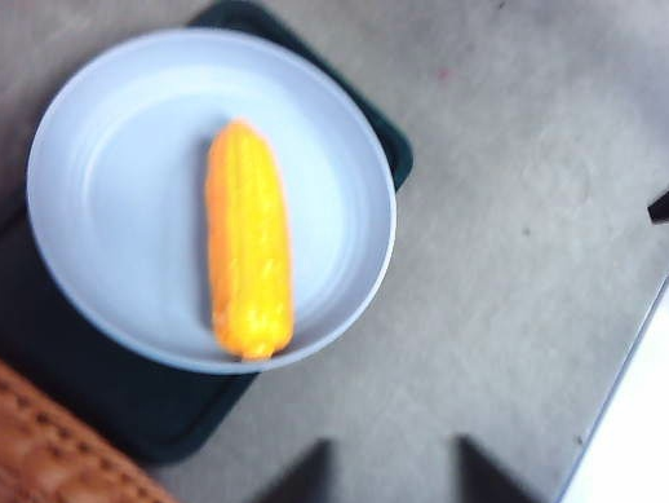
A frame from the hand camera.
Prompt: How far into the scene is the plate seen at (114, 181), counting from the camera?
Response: about 341 mm

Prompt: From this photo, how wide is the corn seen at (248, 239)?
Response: about 46 mm

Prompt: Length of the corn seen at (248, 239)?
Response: about 145 mm

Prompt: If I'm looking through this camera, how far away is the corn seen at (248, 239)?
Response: about 326 mm

